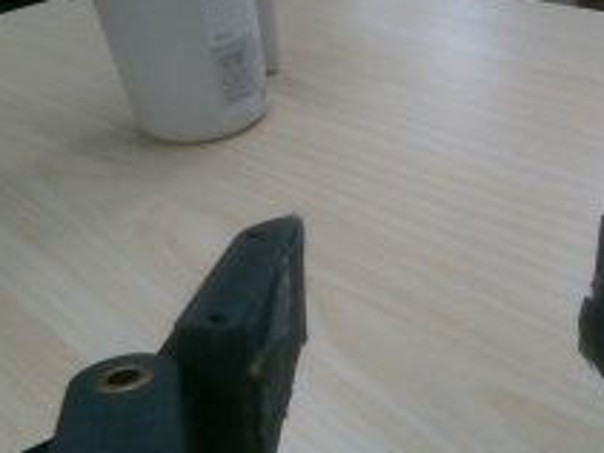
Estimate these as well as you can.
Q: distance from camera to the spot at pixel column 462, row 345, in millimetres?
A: About 192 millimetres.
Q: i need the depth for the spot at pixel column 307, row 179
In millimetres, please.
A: About 284 millimetres.
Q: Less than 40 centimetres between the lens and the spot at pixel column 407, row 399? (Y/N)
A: Y.
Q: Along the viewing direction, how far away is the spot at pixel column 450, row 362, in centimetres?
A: About 18.8 centimetres.
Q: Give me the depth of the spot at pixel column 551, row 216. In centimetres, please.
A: About 23.8 centimetres.
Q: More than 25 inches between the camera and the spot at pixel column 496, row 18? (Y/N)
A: N.
